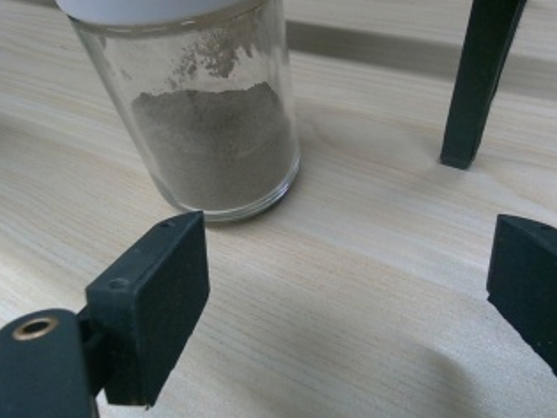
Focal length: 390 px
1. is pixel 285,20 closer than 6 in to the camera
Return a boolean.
False
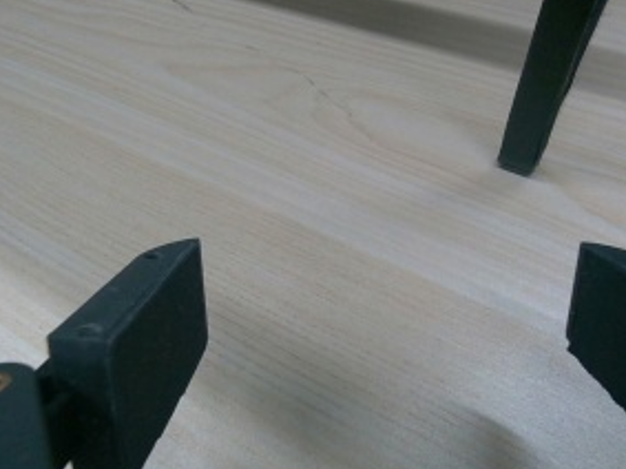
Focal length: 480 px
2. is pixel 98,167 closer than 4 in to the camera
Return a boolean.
False
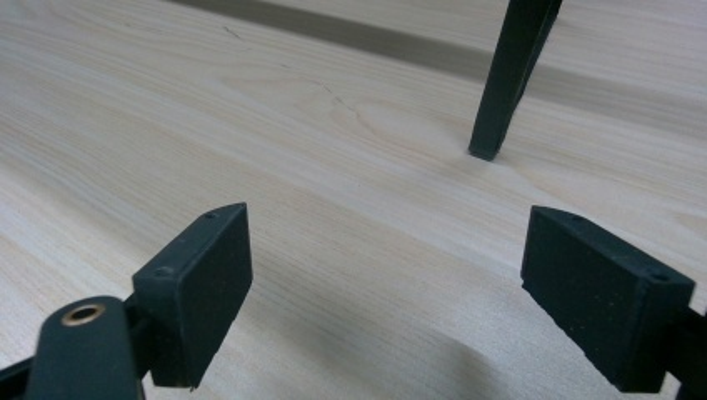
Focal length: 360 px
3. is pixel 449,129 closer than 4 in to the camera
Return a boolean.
False
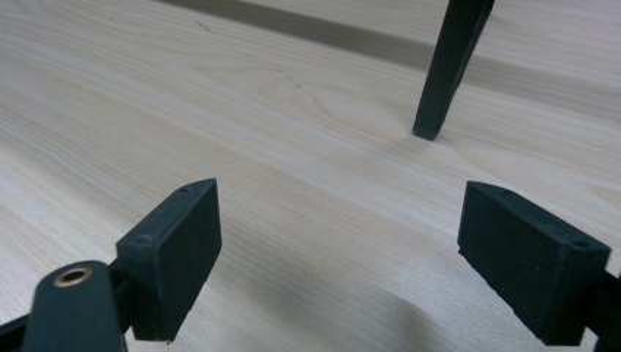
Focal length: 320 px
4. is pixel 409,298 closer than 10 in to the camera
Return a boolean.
True
